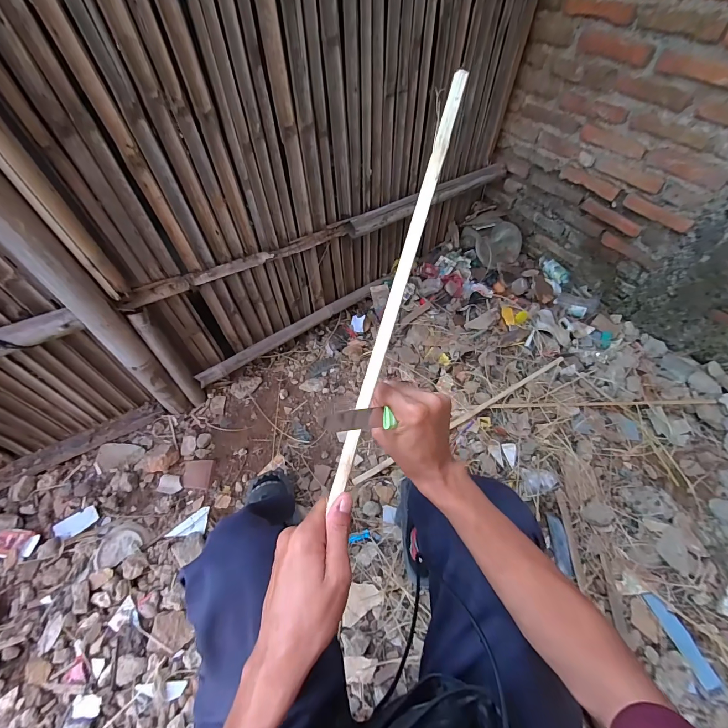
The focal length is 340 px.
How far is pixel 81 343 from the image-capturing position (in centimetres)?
91.6

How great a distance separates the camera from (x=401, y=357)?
1251 millimetres

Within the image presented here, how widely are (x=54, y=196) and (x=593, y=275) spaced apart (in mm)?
1694

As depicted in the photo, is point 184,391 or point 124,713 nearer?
point 124,713

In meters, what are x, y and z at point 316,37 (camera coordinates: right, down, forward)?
(-0.108, -0.735, 0.768)

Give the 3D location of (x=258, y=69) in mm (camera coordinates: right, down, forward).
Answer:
(-230, -638, 740)

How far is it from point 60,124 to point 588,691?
1.104m

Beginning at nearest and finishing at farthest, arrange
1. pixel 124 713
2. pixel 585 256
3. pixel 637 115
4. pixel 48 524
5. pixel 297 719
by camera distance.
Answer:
pixel 297 719
pixel 124 713
pixel 48 524
pixel 637 115
pixel 585 256

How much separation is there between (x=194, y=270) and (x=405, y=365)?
0.726m

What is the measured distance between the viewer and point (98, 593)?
84.9cm

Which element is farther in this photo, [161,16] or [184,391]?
[184,391]

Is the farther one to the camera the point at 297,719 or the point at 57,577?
the point at 57,577

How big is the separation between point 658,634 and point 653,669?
0.073m

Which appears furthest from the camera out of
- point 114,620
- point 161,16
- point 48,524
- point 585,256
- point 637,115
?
point 585,256

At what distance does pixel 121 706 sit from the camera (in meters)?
0.733

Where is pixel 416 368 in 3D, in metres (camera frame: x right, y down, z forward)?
(0.187, 0.017, 1.219)

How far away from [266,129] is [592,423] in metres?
1.273

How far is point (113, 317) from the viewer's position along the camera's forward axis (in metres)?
0.841

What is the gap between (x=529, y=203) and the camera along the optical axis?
4.924 ft

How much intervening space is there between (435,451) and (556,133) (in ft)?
4.835

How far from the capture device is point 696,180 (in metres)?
1.019

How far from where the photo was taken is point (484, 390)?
1171 millimetres

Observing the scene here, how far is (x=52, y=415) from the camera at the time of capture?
3.291 ft
